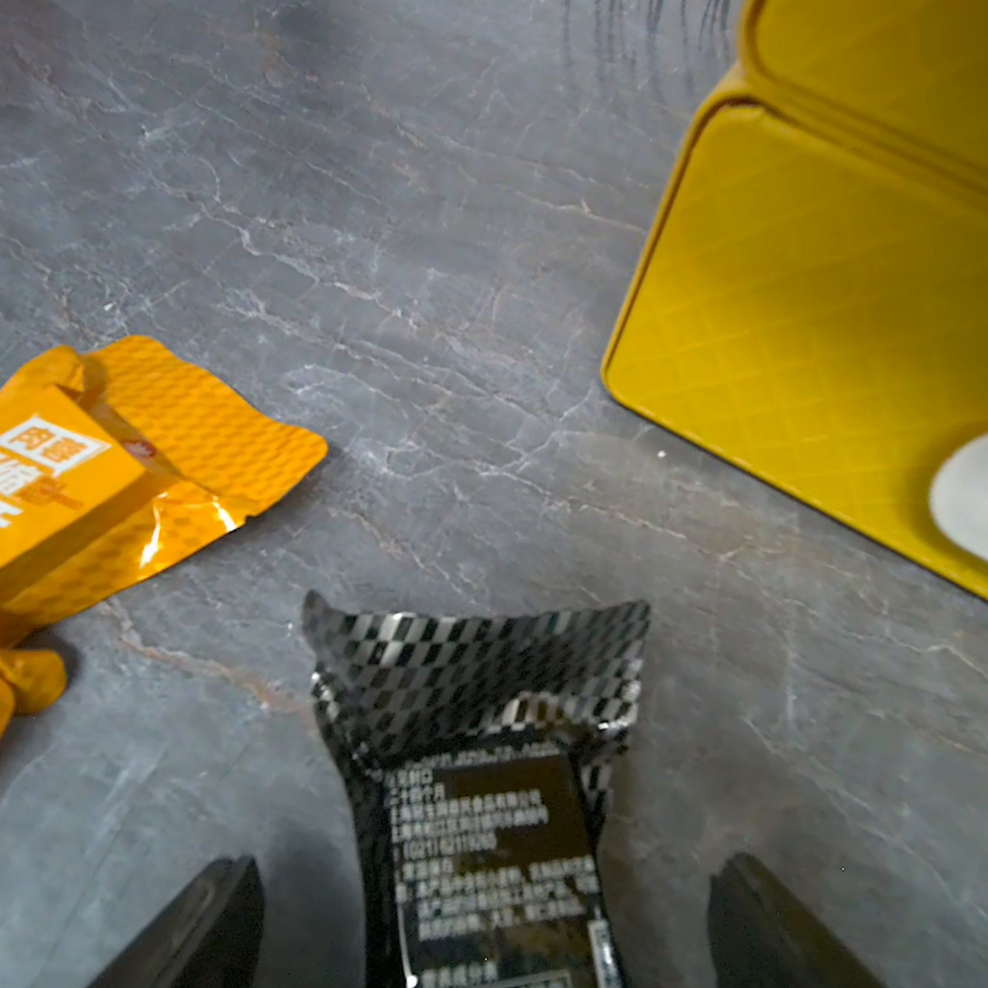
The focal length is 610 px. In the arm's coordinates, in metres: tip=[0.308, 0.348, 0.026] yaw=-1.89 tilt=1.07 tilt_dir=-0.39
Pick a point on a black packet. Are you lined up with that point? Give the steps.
Black packet: pixel (479, 799)
Spot straight below the gripper: (488, 886)
Error right in the picture ≈ -0.002 m
Error up in the picture ≈ 0.012 m
Picture right, in the arm's axes = (cos(yaw), sin(yaw)) = (cos(-1.89), sin(-1.89)) = (-0.314, -0.949)
Picture up, in the arm's axes = (-sin(yaw), cos(yaw)) = (0.949, -0.314)
Move = error right × picture right + error up × picture up = -0.002 × (-0.314, -0.949) + 0.012 × (0.949, -0.314) = (0.012, -0.002) m
Target = tip + move = (0.308, 0.348) + (0.012, -0.002) = (0.320, 0.346) m
Distance to move = √(0.012² + (-0.002)²) = 0.012 m
Lined up (within 0.02 m)? 0.012 < 0.02, so yes
